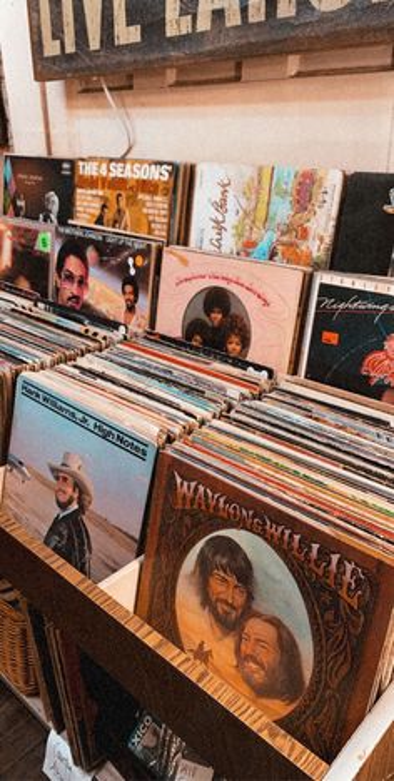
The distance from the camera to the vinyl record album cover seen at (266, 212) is 1.47 m.
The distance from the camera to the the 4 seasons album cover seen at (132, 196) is 1.66 m.
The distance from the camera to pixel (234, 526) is 1.14 m.
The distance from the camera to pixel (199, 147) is 1.64 m.
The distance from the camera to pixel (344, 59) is 1.37 m.
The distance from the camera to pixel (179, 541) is 1.21 m.
